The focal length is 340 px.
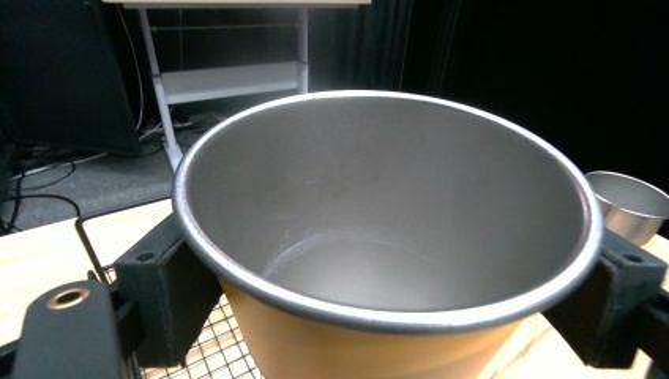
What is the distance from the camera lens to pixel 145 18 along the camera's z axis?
1357mm

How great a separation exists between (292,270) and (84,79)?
1563 millimetres

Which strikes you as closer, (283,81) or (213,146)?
(213,146)

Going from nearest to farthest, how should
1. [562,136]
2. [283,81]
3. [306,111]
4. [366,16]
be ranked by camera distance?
[306,111] → [562,136] → [283,81] → [366,16]

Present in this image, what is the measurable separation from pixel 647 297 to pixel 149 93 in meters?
2.008

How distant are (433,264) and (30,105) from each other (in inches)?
72.39

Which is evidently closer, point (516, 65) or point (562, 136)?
point (562, 136)

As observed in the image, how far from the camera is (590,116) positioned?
1055 mm

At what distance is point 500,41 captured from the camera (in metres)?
1.286

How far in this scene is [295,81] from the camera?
187.7 cm

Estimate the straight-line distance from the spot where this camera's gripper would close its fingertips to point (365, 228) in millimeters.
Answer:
12

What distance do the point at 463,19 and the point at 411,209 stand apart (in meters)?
1.520

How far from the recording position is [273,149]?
0.091 m

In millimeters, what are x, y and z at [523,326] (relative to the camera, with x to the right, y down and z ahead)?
(167, 121, 298)

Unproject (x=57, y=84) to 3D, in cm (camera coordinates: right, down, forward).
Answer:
(-107.2, -40.6, 131.8)

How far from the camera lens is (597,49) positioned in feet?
3.323

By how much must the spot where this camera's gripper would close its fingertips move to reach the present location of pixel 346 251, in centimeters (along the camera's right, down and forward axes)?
(-0.6, 1.6, 1.1)

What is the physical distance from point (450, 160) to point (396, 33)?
249.6 cm

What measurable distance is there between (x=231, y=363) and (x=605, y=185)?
403mm

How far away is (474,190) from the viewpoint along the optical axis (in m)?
0.090

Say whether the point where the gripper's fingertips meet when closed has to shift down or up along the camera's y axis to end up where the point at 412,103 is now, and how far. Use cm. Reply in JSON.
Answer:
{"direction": "up", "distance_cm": 3.0}

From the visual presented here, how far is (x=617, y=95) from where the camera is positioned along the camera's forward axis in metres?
0.986

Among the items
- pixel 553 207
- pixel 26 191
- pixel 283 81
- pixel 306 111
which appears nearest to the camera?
pixel 553 207

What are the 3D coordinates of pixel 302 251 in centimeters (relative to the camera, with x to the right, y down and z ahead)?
(-1.1, 2.2, 11.7)

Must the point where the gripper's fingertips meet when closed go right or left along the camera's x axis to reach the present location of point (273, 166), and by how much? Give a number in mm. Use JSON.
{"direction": "left", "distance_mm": 27}

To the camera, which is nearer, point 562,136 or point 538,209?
point 538,209

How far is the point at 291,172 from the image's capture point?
0.098 meters
